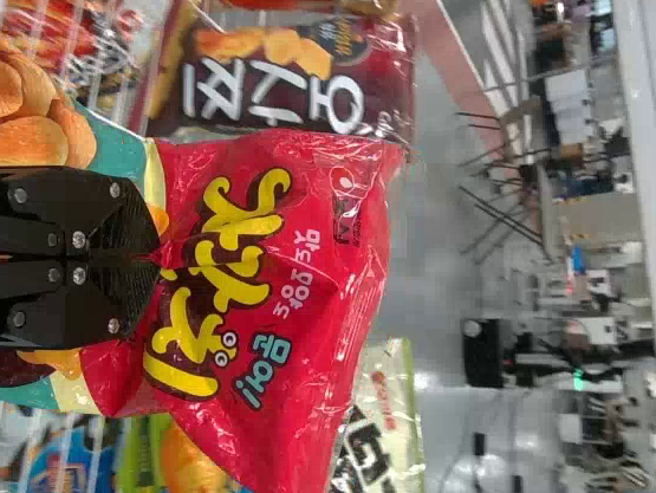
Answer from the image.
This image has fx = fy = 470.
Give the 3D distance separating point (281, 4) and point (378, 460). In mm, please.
432 millimetres
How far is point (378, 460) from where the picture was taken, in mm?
335 millimetres
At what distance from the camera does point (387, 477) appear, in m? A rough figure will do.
0.33 metres
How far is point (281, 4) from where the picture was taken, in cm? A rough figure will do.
47 centimetres
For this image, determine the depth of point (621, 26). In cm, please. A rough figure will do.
33 centimetres
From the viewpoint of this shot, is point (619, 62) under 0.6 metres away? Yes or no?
Yes
